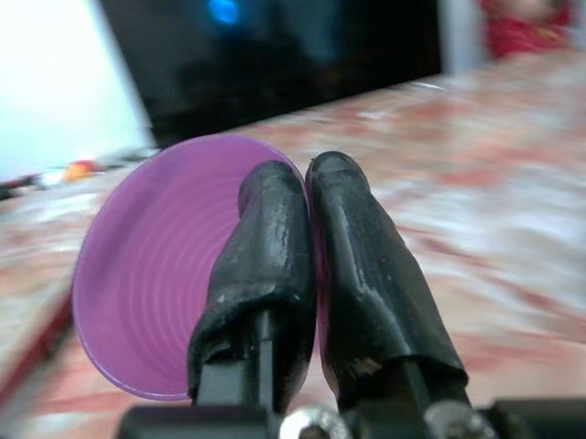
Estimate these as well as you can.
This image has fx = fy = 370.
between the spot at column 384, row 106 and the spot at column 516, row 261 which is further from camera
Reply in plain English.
It's the spot at column 384, row 106.
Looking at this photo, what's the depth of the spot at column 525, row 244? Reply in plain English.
About 29.4 cm from the camera.
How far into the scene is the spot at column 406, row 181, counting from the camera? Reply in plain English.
I'd say 44.1 cm.
